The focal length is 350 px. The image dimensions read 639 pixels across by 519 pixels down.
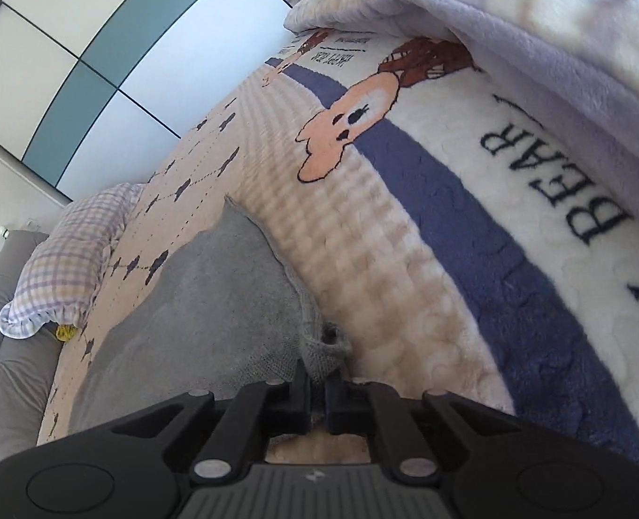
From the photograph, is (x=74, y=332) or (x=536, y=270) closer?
(x=536, y=270)

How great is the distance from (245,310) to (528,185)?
17.0cm

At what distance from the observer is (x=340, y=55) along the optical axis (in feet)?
1.58

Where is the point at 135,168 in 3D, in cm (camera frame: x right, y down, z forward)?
(-101.2, -51.8, 170.4)

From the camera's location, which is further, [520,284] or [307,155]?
[307,155]

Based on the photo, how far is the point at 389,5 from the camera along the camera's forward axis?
208mm

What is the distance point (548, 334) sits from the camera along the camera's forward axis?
0.326 ft

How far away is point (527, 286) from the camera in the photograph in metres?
0.12

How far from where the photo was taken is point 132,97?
147.3cm

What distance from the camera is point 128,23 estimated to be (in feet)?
4.03

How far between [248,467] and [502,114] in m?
0.21

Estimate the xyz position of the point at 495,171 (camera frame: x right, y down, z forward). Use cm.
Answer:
(8.7, -4.4, 15.4)

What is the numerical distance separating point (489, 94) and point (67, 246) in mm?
1157

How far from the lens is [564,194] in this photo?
120 millimetres

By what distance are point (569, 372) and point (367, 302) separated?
0.335 ft

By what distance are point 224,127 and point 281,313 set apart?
28.93 inches

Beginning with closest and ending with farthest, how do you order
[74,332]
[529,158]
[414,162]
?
1. [529,158]
2. [414,162]
3. [74,332]

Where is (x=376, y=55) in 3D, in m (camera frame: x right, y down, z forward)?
(0.067, -0.242, 0.357)

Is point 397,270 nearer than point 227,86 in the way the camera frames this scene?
Yes

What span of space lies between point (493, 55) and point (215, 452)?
0.699 ft

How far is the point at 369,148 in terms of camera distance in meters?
0.25

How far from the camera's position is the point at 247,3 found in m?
1.33

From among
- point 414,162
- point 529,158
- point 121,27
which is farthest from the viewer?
point 121,27
